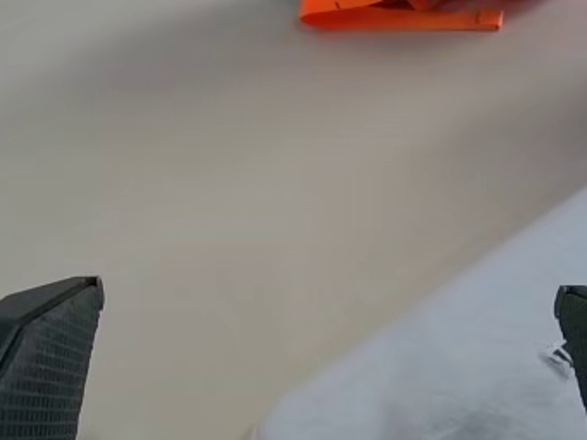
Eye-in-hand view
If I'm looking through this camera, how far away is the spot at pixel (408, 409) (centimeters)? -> ~15.1cm
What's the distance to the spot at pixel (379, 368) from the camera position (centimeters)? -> ~16.2cm
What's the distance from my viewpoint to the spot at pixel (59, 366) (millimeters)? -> ~82mm
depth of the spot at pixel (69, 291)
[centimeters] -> ~9.0cm
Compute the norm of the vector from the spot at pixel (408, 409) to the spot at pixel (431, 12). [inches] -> ~11.6in
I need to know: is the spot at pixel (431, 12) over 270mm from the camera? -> Yes
